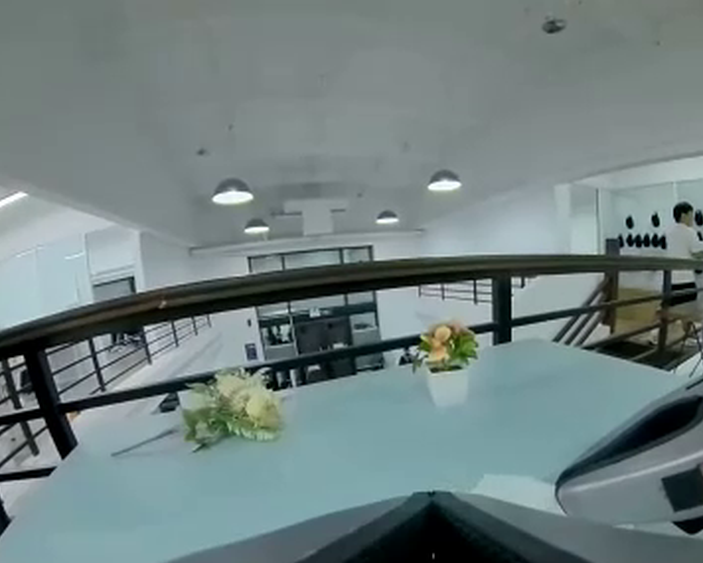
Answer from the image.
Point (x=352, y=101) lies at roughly 12.9 feet from the camera.
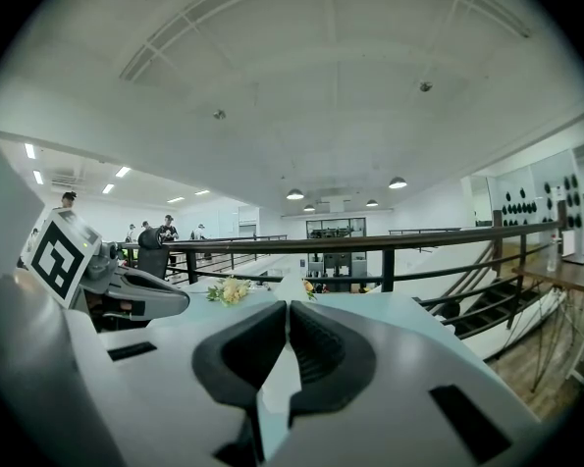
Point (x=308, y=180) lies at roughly 17.3 feet from the camera.
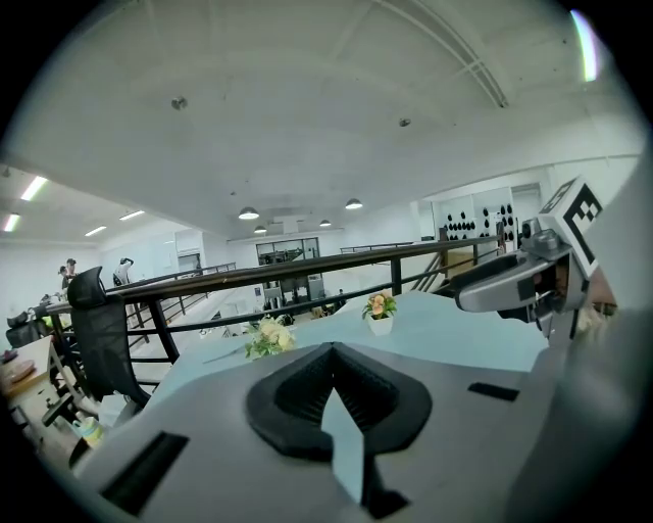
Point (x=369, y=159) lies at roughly 11.8 feet from the camera.
